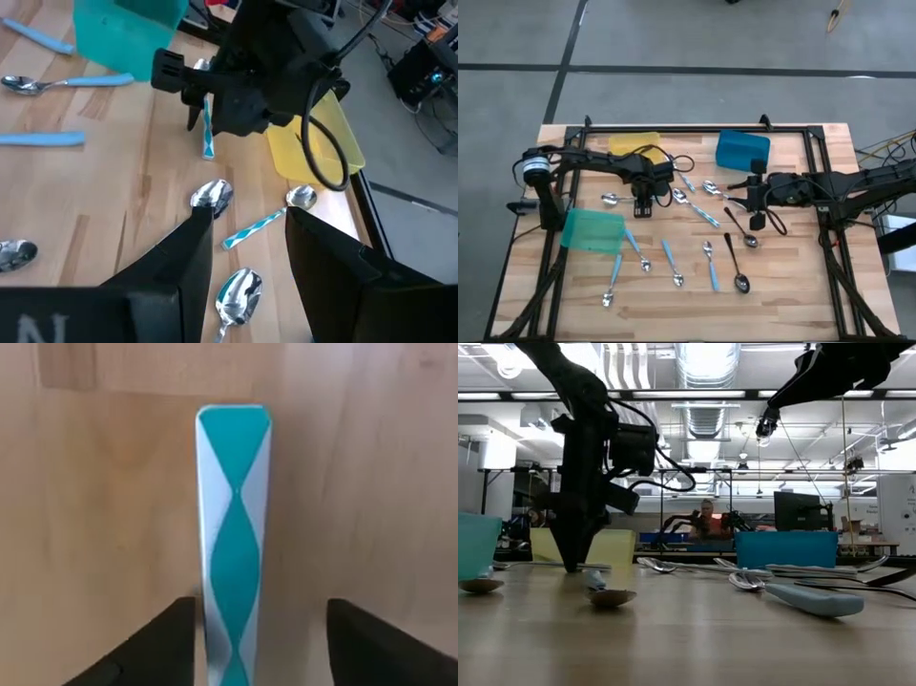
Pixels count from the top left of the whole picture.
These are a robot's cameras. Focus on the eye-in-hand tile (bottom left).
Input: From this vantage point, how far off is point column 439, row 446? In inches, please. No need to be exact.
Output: 4 inches
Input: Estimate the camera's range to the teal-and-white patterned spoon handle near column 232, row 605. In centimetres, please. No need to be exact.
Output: 9 centimetres
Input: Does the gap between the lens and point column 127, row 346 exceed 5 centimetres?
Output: yes
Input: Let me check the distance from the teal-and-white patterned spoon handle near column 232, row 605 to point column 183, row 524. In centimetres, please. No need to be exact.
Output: 2 centimetres
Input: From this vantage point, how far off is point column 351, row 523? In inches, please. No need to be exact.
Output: 4 inches
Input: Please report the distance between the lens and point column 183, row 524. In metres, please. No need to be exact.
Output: 0.10 metres
